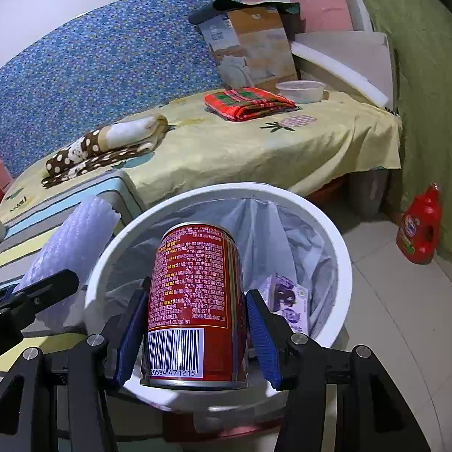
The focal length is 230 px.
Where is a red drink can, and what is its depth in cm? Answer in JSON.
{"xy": [196, 337], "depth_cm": 8.5}
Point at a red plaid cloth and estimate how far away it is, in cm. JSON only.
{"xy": [250, 102], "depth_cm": 65.3}
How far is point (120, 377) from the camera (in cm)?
6.4
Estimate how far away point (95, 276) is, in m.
0.218
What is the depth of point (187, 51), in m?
1.045
